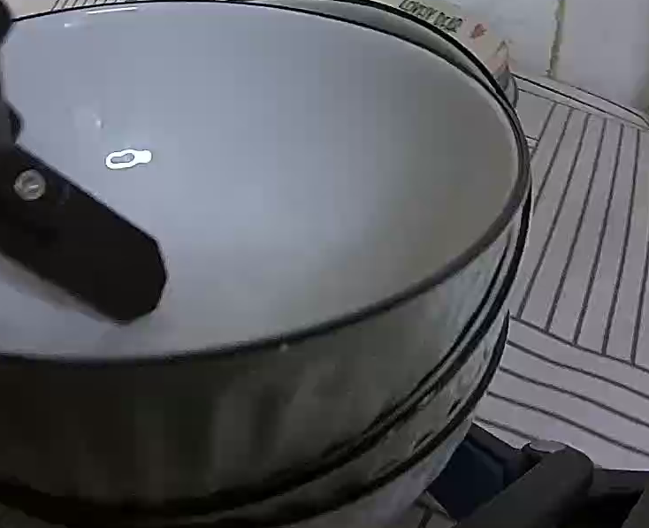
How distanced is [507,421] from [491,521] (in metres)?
0.10

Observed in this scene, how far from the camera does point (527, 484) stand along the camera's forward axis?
0.08 metres

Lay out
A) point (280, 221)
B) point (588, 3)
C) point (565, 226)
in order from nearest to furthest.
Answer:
point (280, 221) → point (565, 226) → point (588, 3)

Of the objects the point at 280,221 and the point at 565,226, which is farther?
the point at 565,226

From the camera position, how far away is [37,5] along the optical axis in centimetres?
47.0

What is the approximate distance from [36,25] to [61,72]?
0.01 m

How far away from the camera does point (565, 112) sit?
340 mm

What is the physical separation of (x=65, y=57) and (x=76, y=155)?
0.02m

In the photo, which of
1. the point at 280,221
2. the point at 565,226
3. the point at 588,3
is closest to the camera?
the point at 280,221

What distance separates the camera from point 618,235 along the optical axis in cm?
24.6

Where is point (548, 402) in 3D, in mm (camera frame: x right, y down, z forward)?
(65, 39, 177)

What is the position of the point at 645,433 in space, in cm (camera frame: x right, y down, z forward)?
(9.3, 4.7, 16.8)

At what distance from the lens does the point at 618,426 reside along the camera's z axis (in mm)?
170

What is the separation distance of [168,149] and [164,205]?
1.2cm

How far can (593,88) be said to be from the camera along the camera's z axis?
374 millimetres

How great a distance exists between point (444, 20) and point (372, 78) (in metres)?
0.21

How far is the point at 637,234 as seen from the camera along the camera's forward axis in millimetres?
248

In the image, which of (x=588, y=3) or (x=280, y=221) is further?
(x=588, y=3)

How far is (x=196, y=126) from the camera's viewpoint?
13.9 centimetres

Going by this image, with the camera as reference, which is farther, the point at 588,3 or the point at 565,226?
the point at 588,3

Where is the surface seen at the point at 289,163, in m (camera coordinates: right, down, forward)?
(-0.007, -0.022, 0.140)

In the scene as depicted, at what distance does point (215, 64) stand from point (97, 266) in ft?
0.18

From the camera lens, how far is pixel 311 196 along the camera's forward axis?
0.14m
